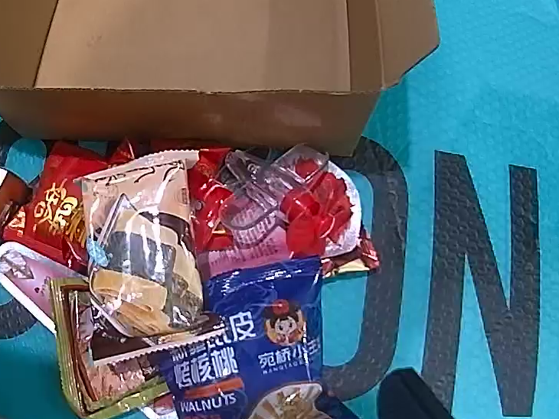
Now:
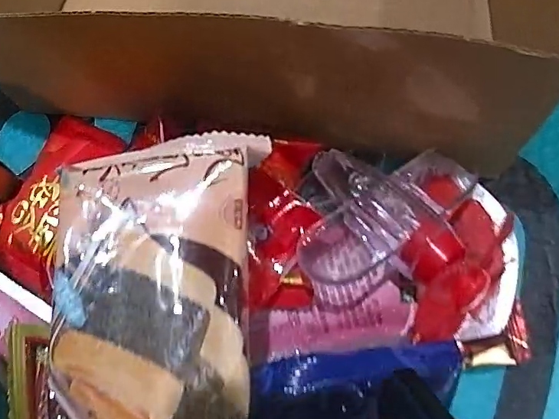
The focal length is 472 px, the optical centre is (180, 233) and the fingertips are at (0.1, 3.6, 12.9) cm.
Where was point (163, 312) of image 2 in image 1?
[151, 253]
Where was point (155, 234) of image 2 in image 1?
[141, 211]
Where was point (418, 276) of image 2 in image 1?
[290, 220]
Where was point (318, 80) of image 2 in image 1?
[222, 116]
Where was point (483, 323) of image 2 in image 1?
[341, 245]
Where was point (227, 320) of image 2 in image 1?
[186, 252]
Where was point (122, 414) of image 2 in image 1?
[136, 310]
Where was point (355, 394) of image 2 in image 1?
[262, 288]
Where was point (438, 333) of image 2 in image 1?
[304, 250]
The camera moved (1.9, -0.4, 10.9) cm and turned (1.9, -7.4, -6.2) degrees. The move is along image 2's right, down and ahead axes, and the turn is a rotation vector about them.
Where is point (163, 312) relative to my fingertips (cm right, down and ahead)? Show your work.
Same point in image 1: (151, 253)
Lens distortion: small
Without the rotation = (151, 253) rotated by (-1.9, 7.4, 6.2) degrees = (209, 269)
Disparity in x = 209 - 163 = 46 px
Pixels from centre = 209 - 180 = 29 px
Depth = (focal length * move right - pixels from centre * move ahead) / disparity = (472 * 1.9 - 29 * 10.9) / 46 = (896.8 - 316.1) / 46 = 580.7 / 46 = 12.6 cm
Right of the camera = (x - centre x) * depth / focal length = (163 - 180) * 12.6 / 472 = -0.5 cm
Down from the camera = (y - centre y) * depth / focal length = (312 - 233) * 12.6 / 472 = 2.1 cm
Offset = (right, down, depth) - fingertips = (-0.5, 2.1, 12.6) - (0.1, 3.6, 12.9) = (-0.6, -1.5, -0.3) cm
Would the fingertips close on that exact spot? maybe
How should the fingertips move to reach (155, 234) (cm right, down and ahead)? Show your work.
Same point in image 1: (141, 211)
Lens distortion: small
Without the rotation = (141, 211) rotated by (-1.9, 7.4, 6.2) degrees = (204, 226)
Disparity in x = 204 - 155 = 49 px
Pixels from centre = 204 - 180 = 24 px
Depth = (focal length * move right - pixels from centre * move ahead) / disparity = (472 * 1.9 - 24 * 10.9) / 49 = (896.8 - 261.6) / 49 = 635.2 / 49 = 13.0 cm
Right of the camera = (x - centre x) * depth / focal length = (155 - 180) * 13.0 / 472 = -0.7 cm
Down from the camera = (y - centre y) * depth / focal length = (234 - 233) * 13.0 / 472 = 0.0 cm
Offset = (right, down, depth) - fingertips = (-0.7, 0.0, 13.0) - (0.1, 3.6, 12.9) = (-0.8, -3.6, 0.1) cm
Would the fingertips close on that exact spot? no
